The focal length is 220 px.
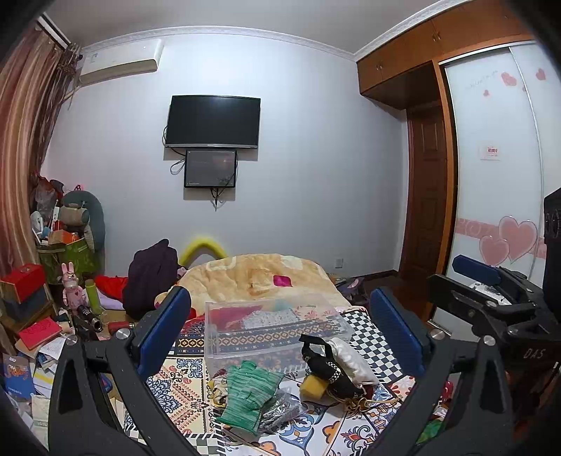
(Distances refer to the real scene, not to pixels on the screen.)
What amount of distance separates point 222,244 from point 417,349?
5.765ft

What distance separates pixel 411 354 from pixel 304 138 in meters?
1.924

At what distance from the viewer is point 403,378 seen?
0.904ft

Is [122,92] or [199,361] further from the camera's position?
[122,92]

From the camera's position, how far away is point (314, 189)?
1.899 m

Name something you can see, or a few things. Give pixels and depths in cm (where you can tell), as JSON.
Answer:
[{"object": "clear plastic box", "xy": [274, 330]}, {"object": "patterned cloth", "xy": [182, 389], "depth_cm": 25.3}, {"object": "green glove", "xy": [251, 394], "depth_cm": 21.9}, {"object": "yellow sponge", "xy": [312, 385], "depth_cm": 23.6}, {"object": "white pouch", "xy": [352, 359], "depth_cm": 25.3}]

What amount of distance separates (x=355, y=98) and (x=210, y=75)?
1.454 meters

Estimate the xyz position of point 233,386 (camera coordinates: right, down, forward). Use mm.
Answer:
(-65, 220, 232)

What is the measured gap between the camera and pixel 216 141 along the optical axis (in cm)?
150.8

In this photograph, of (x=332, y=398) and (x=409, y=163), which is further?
(x=409, y=163)

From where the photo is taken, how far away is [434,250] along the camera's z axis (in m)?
1.827

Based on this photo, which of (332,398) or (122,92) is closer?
(332,398)

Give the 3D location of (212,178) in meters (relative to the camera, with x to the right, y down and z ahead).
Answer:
(-0.518, -0.365, 1.550)

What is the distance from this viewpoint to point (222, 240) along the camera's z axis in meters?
1.726

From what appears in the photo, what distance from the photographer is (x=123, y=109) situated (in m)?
1.259

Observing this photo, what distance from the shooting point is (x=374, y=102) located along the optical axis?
1.965 meters

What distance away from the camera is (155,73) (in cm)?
127.8

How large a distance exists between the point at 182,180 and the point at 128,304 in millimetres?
1088
